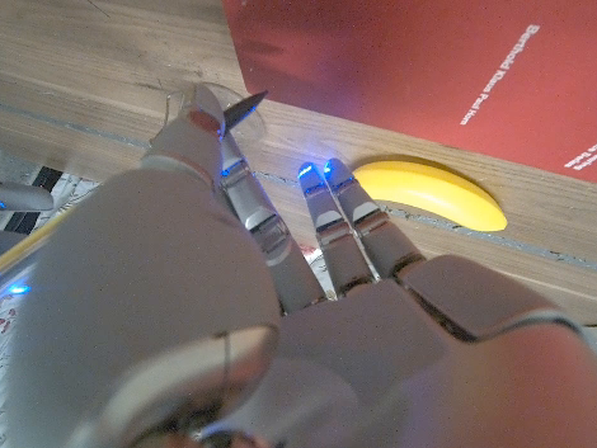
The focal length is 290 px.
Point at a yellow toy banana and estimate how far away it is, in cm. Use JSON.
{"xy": [432, 194], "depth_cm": 25.3}
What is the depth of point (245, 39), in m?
0.154
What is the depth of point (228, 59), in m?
0.219
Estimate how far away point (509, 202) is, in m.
0.271
